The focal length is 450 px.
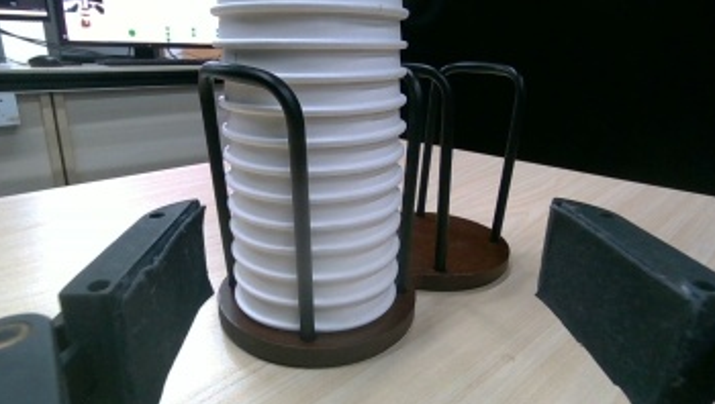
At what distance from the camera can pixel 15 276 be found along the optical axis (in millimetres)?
265

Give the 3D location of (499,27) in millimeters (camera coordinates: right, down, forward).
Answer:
(356, -442, 1135)

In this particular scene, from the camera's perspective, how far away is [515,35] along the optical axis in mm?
1101

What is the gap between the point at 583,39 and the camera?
0.977m

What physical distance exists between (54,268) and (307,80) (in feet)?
0.757

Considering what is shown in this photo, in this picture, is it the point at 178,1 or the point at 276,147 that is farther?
the point at 178,1

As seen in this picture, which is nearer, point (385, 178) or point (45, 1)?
point (385, 178)

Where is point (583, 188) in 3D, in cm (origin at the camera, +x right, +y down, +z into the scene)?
(23.4, -1.4, 47.6)

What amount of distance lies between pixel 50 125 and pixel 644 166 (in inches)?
60.39

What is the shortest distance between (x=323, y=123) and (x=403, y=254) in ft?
0.308

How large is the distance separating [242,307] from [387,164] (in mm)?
102

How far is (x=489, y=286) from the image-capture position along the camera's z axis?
0.911 ft

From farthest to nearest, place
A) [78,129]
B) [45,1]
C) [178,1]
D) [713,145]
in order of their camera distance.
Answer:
[178,1], [45,1], [78,129], [713,145]

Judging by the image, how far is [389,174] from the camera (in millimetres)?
203

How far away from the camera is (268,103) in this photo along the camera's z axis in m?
0.173

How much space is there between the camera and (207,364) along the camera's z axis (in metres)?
0.199

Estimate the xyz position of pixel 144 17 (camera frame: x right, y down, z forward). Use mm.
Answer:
(-803, -695, 1600)

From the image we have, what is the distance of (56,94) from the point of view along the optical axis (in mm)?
1241

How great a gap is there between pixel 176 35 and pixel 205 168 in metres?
1.402

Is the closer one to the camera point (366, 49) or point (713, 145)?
point (366, 49)

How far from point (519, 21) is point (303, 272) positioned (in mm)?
1093

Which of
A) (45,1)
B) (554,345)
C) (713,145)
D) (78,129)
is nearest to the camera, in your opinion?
(554,345)

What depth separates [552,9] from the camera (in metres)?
1.018
